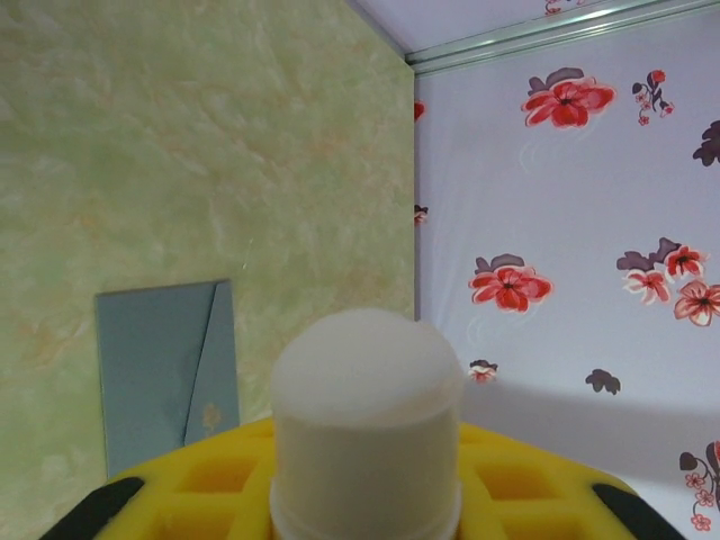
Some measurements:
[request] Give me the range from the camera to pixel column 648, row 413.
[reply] It's 58.4 cm away.
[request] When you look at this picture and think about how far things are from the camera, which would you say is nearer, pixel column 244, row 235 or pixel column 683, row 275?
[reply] Pixel column 244, row 235 sits closer.
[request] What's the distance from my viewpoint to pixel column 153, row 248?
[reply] That's 30.0 cm.
